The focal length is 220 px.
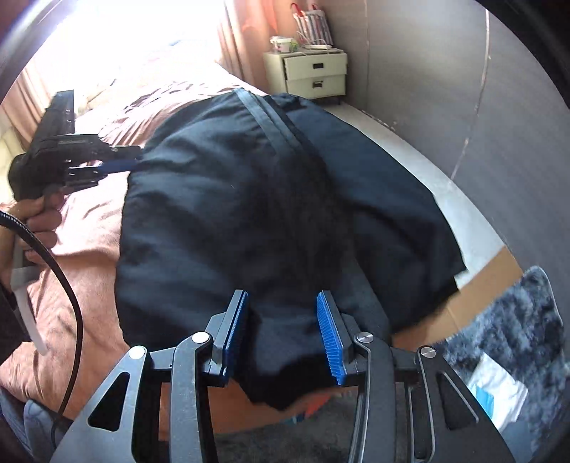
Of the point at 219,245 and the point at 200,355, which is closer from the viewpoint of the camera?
the point at 200,355

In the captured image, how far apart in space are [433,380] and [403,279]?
0.302ft

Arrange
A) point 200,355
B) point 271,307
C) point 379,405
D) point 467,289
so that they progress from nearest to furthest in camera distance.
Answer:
point 379,405 < point 200,355 < point 271,307 < point 467,289

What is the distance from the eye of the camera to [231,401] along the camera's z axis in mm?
153

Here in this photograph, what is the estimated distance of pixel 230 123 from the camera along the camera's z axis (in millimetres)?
167

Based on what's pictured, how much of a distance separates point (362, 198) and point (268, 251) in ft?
0.250

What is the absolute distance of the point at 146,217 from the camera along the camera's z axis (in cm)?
14.4

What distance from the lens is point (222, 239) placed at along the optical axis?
0.133 m

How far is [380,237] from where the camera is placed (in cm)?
14.2

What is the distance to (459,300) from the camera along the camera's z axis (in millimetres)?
553

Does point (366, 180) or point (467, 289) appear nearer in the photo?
point (366, 180)

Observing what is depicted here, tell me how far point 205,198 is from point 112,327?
0.205 metres

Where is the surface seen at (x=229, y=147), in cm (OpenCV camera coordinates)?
(-4.1, -7.3, 15.7)

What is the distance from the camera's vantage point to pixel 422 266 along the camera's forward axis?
0.438 feet

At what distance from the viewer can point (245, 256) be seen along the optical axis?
0.426 ft

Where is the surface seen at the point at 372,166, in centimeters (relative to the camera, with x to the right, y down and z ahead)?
(7.3, -6.2, 16.5)

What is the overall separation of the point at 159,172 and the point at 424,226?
214 mm
